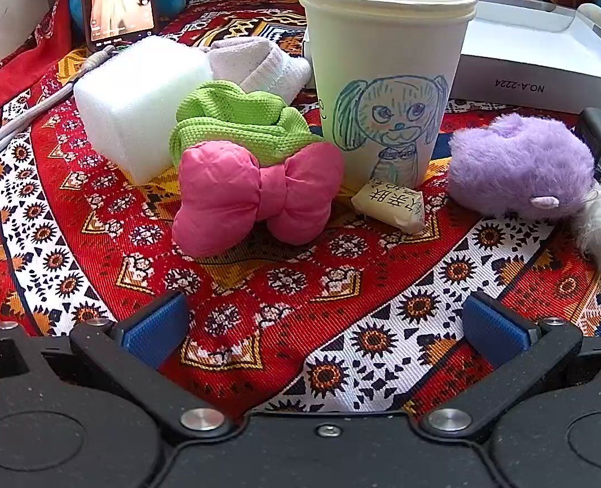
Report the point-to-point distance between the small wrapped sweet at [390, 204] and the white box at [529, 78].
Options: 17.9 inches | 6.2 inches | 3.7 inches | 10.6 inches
6.2 inches
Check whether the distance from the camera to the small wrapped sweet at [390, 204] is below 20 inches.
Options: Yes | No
Yes
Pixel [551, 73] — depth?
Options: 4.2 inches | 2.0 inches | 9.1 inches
9.1 inches
